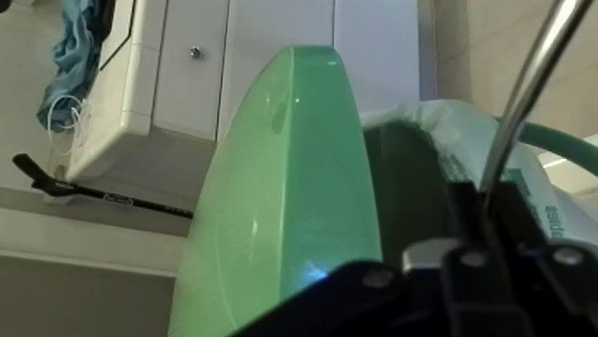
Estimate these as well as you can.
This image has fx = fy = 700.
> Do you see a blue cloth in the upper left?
Yes, there is a blue cloth in the upper left.
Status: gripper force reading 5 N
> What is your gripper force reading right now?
My gripper force reading is 5 N.
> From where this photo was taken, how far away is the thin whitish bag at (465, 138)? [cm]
27cm.
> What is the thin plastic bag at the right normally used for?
Holding or carrying things
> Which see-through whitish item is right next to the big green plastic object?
A plastic bag
